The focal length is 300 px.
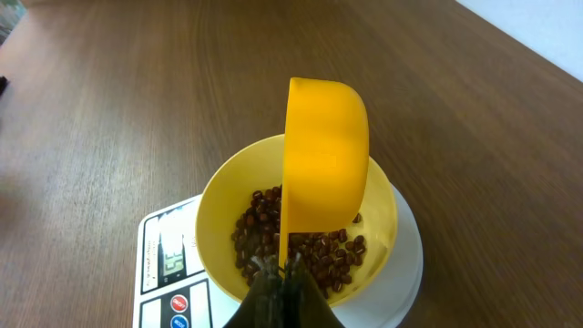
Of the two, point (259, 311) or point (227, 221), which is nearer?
point (259, 311)

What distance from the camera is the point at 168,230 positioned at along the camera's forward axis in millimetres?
255

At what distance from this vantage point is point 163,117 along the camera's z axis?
1.252 feet

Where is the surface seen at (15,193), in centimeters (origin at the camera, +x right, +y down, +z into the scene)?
(-31.1, 3.4, 33.3)

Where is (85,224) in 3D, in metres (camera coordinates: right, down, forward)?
(-0.204, 0.061, 0.293)

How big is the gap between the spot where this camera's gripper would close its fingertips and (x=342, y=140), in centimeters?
4.6

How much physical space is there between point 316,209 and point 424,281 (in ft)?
0.551

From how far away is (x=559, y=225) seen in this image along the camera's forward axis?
234mm

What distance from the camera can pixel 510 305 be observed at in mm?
204

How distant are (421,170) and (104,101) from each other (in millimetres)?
427

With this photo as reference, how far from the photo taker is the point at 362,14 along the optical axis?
1.585 feet

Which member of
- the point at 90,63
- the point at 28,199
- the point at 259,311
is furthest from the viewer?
the point at 90,63

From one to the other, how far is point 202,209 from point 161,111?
0.829ft

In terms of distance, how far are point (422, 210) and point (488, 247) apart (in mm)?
55

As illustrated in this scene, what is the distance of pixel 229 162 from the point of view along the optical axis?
0.206 meters

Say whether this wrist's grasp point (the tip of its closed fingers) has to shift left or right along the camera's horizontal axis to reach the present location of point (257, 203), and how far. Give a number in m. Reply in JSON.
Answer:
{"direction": "left", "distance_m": 0.023}

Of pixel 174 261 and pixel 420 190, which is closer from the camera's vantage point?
pixel 174 261

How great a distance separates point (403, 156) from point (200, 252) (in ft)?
0.708

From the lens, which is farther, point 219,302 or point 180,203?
point 180,203

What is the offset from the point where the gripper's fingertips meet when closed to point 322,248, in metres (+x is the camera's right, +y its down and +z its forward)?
(0.022, 0.021, 0.101)

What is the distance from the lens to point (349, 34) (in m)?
0.450

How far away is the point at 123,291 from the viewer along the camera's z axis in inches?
9.68

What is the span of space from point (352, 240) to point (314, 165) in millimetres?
122

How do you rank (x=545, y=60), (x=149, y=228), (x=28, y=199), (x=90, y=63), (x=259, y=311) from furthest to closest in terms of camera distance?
(x=90, y=63) > (x=545, y=60) > (x=28, y=199) > (x=149, y=228) > (x=259, y=311)

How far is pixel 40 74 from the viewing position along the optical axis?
501 millimetres

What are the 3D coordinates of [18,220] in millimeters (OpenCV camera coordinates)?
(-284, 60, 308)

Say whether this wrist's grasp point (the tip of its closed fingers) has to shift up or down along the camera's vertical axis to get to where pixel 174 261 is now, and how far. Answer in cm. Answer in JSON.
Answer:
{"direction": "down", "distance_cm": 4.4}
